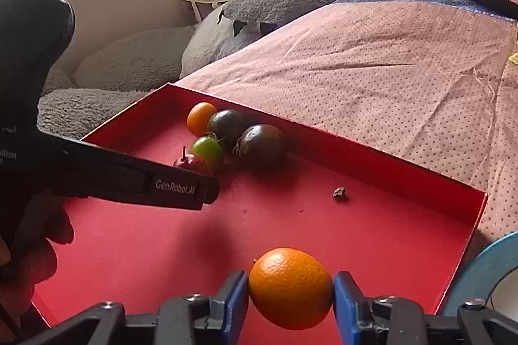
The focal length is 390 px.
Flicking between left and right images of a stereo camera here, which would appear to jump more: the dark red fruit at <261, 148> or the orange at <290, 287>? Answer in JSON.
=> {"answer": "the orange"}
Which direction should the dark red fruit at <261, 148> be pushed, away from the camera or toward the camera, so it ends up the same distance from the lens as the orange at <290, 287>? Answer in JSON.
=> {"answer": "toward the camera"}
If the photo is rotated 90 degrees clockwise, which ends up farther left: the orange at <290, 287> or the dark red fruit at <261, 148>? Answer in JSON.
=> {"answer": "the orange"}
